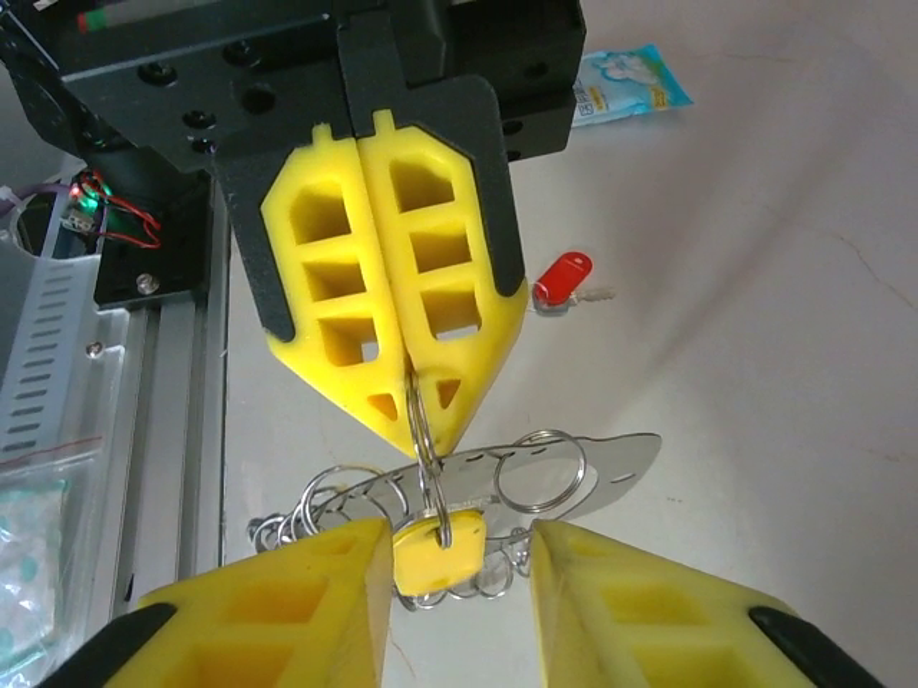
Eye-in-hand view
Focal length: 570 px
Is the gripper's fingertip position past the red-headed key at pixel (x=562, y=277) after moving 5.2 inches forward?
Answer:
no
Which direction should the gripper move sideways to give the red-headed key at pixel (x=562, y=277) a wide berth?
Answer:
left
Measured from the yellow-headed metal key at pixel (x=432, y=556), is the red-headed key at pixel (x=562, y=277) up or down in the camera frame?
Answer:
up
Destination is the yellow-headed metal key at pixel (x=432, y=556). Moving the red-headed key at pixel (x=562, y=277) there: closer to the camera or farther from the camera?
Answer:
closer
